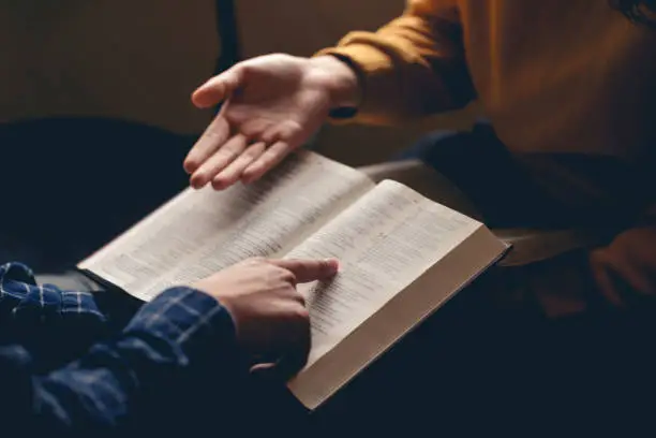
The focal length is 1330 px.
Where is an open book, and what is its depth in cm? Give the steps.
Position in the image: (313, 225)
Endpoints: (85, 261), (490, 264)
Apparent size = sqrt((490 - 85)^2 + (264 - 261)^2) = 405 px
Physical size: about 29.0 cm
Depth = focal length * physical size / apparent size = 1330 * 29.0 / 405 = 95.2 cm
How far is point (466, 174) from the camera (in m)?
1.096
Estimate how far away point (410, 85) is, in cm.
111.6
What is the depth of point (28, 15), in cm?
137.1
